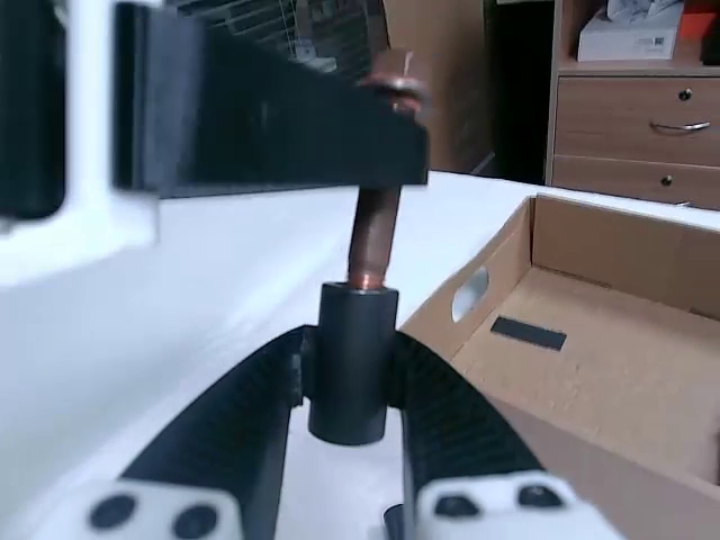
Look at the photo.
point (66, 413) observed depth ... 36.7 cm
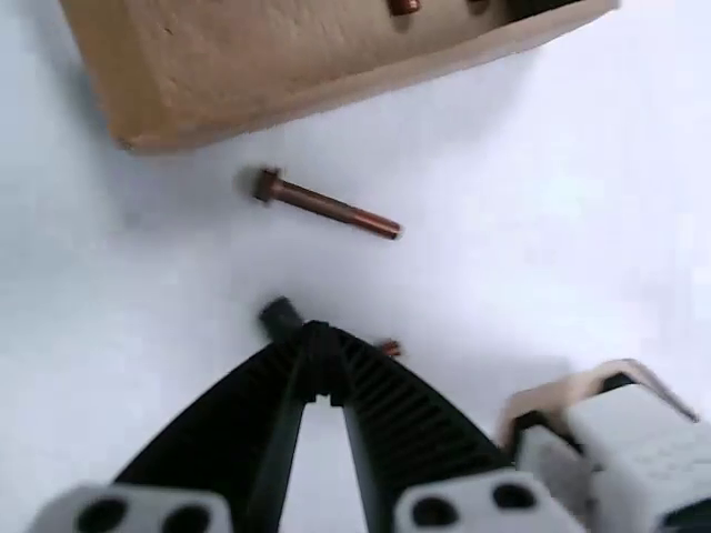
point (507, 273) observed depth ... 26.2 cm
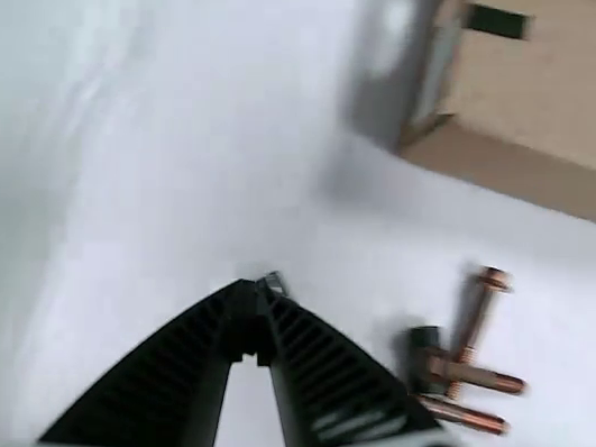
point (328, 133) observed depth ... 29.7 cm
